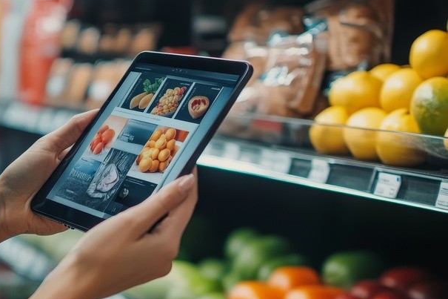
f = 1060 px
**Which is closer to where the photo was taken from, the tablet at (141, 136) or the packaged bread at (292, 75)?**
tablet

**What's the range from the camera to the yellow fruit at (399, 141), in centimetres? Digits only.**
108.7

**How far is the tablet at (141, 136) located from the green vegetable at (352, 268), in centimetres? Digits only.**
44.5

